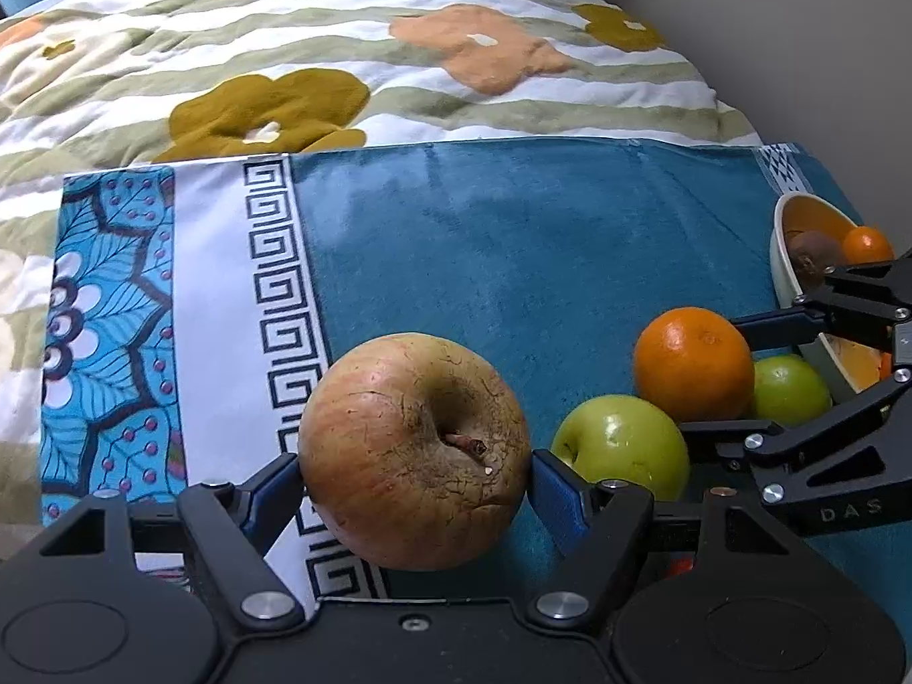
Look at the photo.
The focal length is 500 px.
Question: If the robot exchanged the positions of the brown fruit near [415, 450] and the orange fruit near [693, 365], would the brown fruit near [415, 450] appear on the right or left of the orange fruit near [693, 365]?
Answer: Right

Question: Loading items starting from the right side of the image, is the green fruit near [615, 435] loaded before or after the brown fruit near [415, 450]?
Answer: Before

